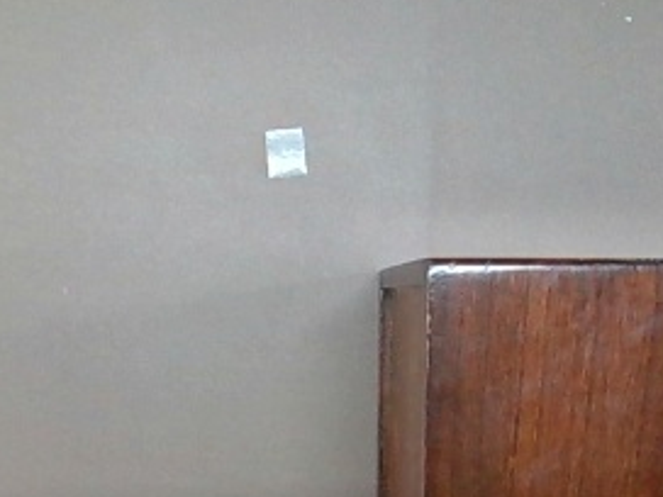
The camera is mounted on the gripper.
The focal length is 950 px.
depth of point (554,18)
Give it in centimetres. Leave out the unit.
62.9

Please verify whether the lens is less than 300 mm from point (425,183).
nope

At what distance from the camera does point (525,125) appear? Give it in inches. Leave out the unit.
24.6

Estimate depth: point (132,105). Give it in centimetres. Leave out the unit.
61.0

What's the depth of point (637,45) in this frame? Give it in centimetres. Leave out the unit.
63.1

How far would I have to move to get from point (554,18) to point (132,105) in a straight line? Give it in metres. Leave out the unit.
0.271

